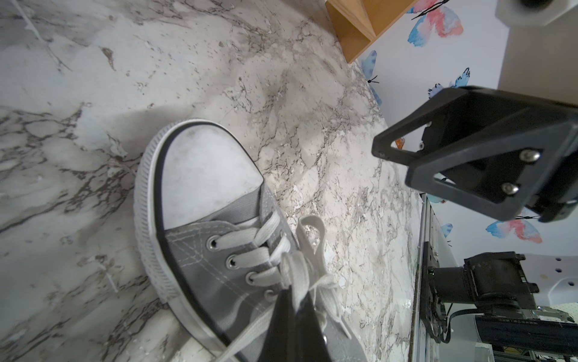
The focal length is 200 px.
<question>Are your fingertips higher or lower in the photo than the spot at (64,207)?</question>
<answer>lower</answer>
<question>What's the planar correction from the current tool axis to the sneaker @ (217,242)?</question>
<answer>left 4.2 centimetres; up 1.0 centimetres</answer>
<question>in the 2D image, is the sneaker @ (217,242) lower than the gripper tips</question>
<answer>no</answer>
